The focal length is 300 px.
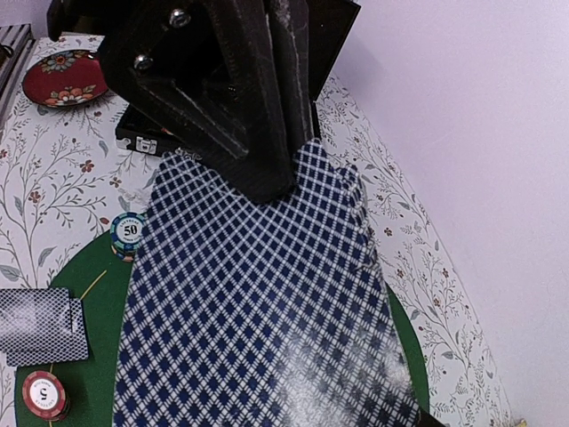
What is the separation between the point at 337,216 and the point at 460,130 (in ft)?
1.726

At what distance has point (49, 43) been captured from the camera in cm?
38.8

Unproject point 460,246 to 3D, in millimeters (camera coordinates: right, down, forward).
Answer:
(329, 65, 502)

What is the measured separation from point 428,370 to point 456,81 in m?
0.498

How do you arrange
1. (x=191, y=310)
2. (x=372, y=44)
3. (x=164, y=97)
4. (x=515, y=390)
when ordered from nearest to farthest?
1. (x=191, y=310)
2. (x=164, y=97)
3. (x=515, y=390)
4. (x=372, y=44)

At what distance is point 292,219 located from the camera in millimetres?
84

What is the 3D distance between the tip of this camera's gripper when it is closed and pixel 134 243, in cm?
21.7

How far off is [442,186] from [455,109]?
0.149 m

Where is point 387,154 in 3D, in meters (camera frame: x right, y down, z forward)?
(0.216, -0.123, 0.615)

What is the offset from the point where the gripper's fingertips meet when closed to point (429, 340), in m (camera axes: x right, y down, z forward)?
(0.216, 0.141, 0.300)

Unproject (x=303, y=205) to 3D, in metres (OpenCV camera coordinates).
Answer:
(0.005, -0.002, 0.086)

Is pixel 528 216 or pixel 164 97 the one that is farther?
pixel 528 216

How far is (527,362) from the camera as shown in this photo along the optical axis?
0.371 meters

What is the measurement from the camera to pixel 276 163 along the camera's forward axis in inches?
3.47

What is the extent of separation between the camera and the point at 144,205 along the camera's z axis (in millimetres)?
325

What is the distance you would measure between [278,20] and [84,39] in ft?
1.897

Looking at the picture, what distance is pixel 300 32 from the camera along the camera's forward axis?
0.095 meters

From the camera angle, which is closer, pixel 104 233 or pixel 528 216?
pixel 104 233

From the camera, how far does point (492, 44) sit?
0.391m

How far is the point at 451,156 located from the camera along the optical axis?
504 millimetres

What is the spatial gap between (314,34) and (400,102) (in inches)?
9.53

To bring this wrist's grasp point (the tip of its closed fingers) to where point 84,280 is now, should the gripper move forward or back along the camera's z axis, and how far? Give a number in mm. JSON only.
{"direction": "forward", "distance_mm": 155}

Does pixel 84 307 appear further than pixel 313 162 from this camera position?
Yes

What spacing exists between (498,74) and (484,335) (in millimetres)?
474

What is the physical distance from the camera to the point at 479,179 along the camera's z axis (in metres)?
0.459

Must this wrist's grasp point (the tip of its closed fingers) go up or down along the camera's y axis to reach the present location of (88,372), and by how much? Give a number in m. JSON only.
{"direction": "down", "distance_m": 0.092}

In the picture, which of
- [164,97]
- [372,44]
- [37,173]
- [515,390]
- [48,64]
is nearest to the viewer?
[164,97]
